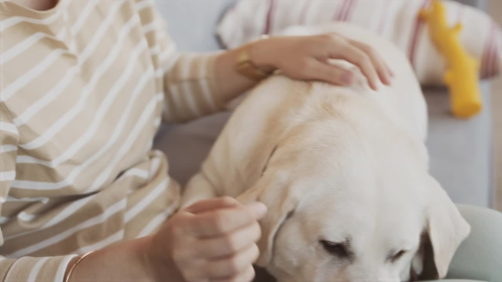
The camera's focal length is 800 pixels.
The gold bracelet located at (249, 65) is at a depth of 1115 millimetres.
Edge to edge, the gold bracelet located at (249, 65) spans 63 millimetres.
